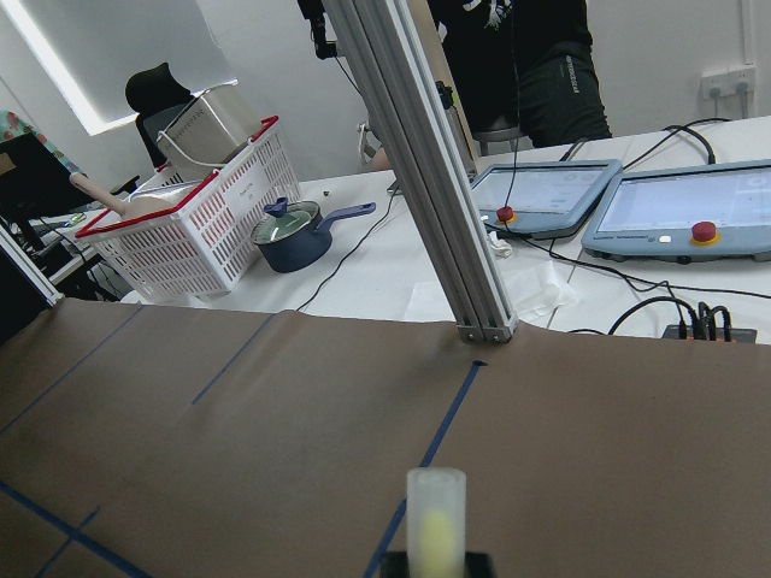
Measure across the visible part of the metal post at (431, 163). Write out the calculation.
Physical size ≈ 6.4 cm
Endpoints: (398, 178), (458, 153)
Size in the image = √((458 − 398)² + (178 − 153)²) = 65 px
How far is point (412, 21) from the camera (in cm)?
46.7
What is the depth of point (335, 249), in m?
1.243
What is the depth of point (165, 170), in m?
1.483
